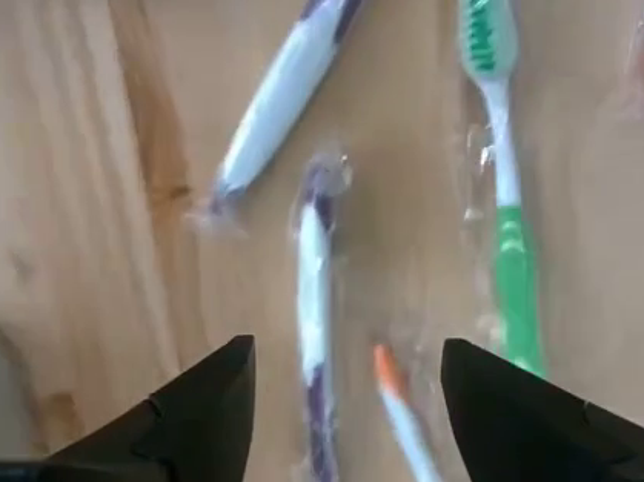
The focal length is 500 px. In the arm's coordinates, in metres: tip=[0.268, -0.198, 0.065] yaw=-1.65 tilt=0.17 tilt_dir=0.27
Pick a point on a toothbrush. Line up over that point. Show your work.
Toothbrush: at (489, 33)
Where the gripper would land: (345, 305)
Error right in the image: about 0.038 m
Error up in the image: about 0.079 m
Image right, in the arm's axes = (cos(yaw), sin(yaw)) = (cos(-1.65), sin(-1.65)) = (-0.079, -0.997)
Image up, in the arm's axes = (-sin(yaw), cos(yaw)) = (0.997, -0.079)
Move = error right * image right + error up * image up = 0.038 * (-0.079, -0.997) + 0.079 * (0.997, -0.079) = (0.076, -0.044) m
Goal = tip + move = (0.268, -0.198) + (0.076, -0.044) = (0.344, -0.242) m
Distance to move = sqrt(0.076^2 + (-0.044)^2) = 0.088 m
Already lined up (within 0.02 m)? 0.088 >= 0.02, so no
